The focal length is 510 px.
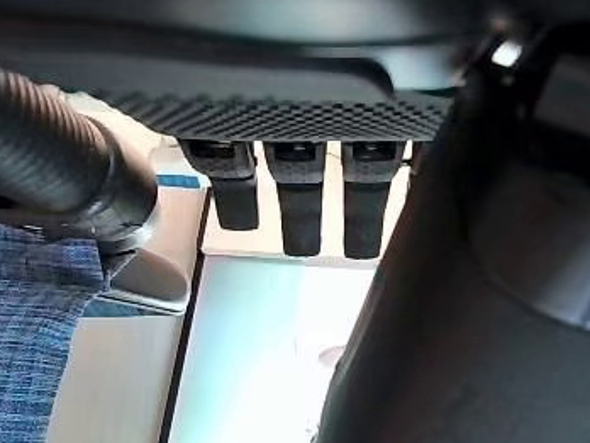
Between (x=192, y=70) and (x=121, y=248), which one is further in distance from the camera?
(x=121, y=248)

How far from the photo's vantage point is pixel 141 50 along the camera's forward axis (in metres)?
0.058

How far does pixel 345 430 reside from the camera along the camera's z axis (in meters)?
0.068

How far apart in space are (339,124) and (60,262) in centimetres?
15.9

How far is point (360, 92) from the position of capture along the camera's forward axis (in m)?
0.063

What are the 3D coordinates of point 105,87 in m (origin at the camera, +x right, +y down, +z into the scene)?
(-0.021, -0.015, 0.064)

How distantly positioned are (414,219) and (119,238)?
0.150 m

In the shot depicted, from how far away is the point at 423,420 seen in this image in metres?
0.060

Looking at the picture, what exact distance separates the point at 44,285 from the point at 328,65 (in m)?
0.182

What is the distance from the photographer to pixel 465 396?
2.24 inches

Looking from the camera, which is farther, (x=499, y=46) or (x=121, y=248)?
(x=121, y=248)

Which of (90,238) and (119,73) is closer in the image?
(119,73)

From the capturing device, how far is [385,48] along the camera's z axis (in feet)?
0.186

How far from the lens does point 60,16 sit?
0.055 metres

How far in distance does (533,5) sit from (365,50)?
0.016 meters

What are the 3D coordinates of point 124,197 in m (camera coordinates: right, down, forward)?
(-0.054, -0.007, 0.174)

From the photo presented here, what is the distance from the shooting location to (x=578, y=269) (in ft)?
0.164

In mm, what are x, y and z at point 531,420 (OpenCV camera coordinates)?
(27, 23, 55)

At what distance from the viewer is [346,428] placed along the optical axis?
67 mm
